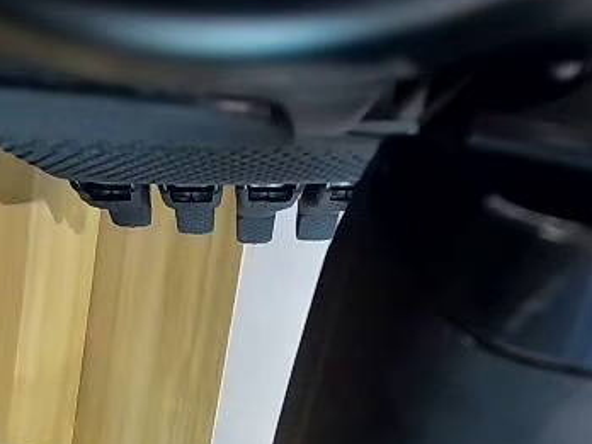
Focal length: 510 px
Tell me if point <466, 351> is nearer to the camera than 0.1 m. yes
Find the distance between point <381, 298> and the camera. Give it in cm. 5 cm
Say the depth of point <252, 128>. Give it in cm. 6 cm
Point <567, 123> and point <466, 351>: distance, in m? 0.02 m
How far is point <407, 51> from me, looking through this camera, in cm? 5 cm
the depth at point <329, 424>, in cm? 6 cm
